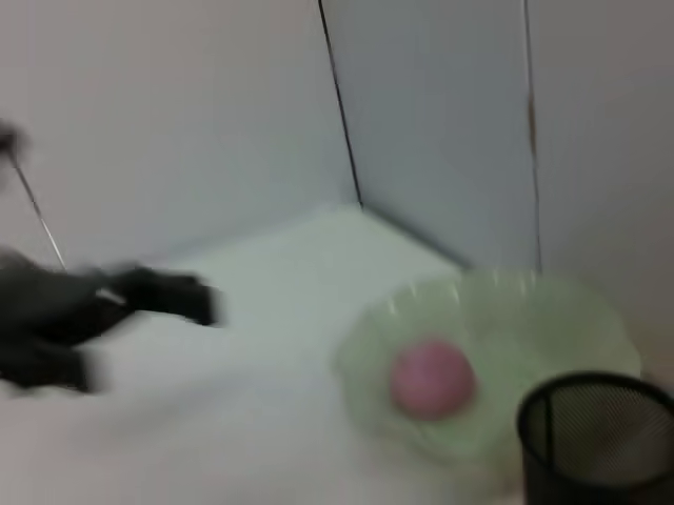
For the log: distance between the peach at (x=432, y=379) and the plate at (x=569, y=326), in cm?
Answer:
Just about 12.2 cm.
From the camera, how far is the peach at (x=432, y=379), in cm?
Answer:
47.2 cm or so.
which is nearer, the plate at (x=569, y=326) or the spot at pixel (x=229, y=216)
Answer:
the plate at (x=569, y=326)
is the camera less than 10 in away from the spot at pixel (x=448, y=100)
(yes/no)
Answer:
no
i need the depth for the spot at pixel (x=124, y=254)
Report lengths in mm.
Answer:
About 827 mm from the camera.
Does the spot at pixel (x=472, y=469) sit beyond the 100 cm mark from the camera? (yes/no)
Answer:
no
